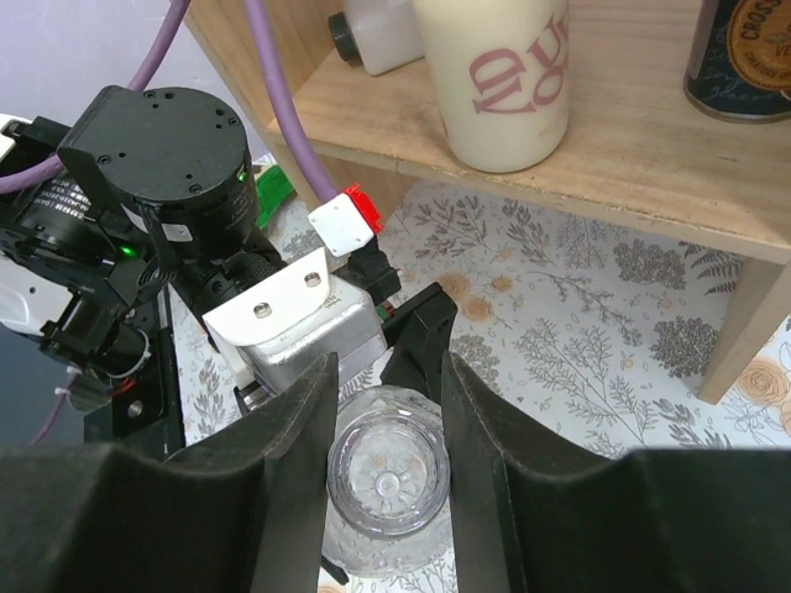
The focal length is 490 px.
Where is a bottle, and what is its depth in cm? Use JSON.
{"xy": [496, 52], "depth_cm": 23.2}
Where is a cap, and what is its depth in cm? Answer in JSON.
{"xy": [344, 42], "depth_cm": 38.8}
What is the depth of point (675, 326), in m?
0.439
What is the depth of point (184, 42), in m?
0.628
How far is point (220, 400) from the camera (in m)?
0.544
